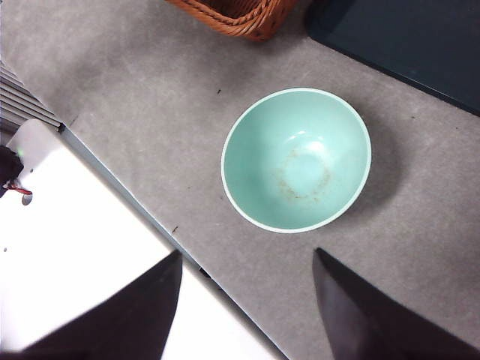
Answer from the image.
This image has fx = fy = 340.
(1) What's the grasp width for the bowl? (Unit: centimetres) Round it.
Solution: Around 12 cm across.
